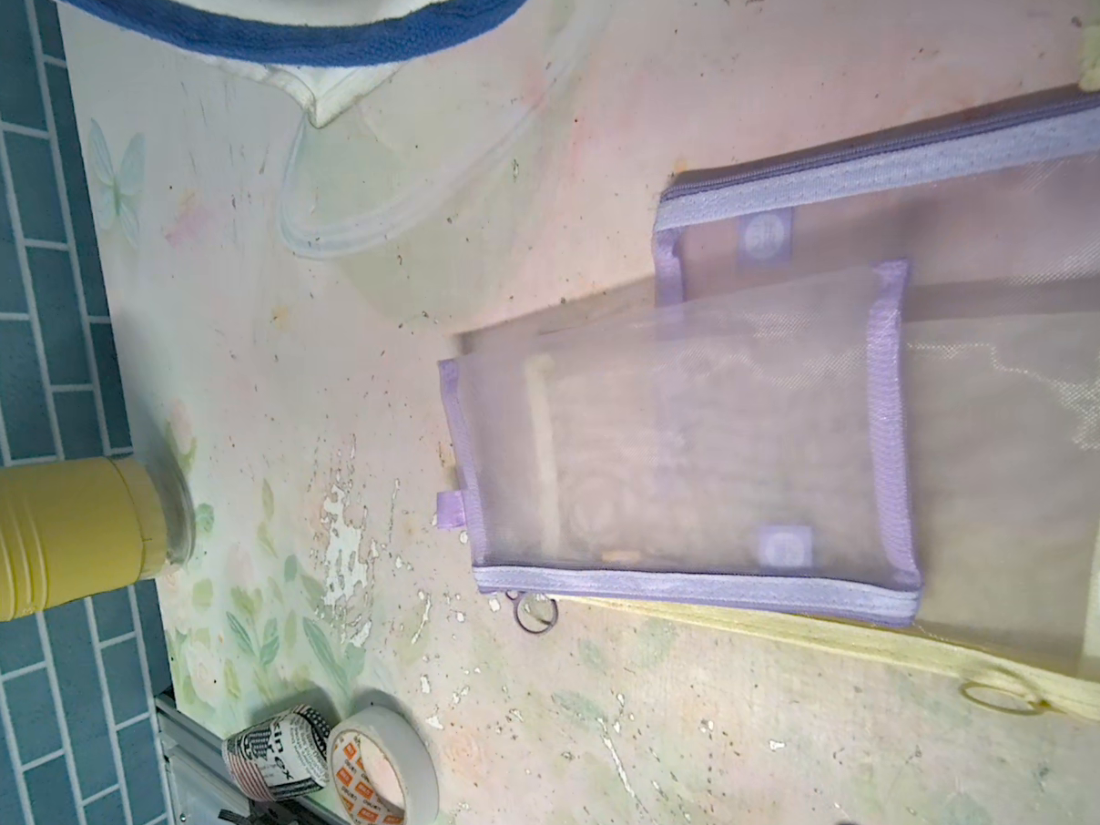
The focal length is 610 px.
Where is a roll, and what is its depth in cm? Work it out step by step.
Location: (277, 751)
Edge pixels: (267, 717), (297, 797)
Size in pixels = √((297 - 267)² + (797 - 717)²) = 85 px
True size ≈ 6.2 cm
Depth = focal length · true size / size in pixels = 610 · 6.2 / 85 = 44.5 cm
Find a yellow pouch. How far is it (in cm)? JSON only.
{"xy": [1029, 505], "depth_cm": 20.2}
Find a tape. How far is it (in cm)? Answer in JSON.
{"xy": [359, 789], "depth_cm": 44.0}
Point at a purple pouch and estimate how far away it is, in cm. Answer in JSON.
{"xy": [681, 450], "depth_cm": 27.0}
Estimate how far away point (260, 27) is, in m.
0.218
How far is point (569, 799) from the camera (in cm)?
35.0
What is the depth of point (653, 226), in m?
0.260
